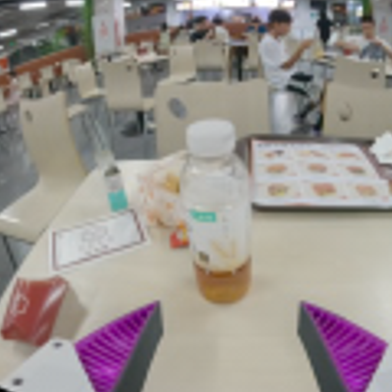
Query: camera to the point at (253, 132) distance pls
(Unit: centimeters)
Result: 82.8 centimeters
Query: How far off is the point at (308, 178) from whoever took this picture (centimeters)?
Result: 52.0 centimeters
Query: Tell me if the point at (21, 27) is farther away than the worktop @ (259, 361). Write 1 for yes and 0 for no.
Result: 1
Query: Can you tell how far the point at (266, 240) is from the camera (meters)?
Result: 0.411 meters
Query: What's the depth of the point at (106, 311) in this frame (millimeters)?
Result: 331 millimeters
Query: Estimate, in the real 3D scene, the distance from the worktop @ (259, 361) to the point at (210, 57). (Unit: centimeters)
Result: 383.8 centimeters
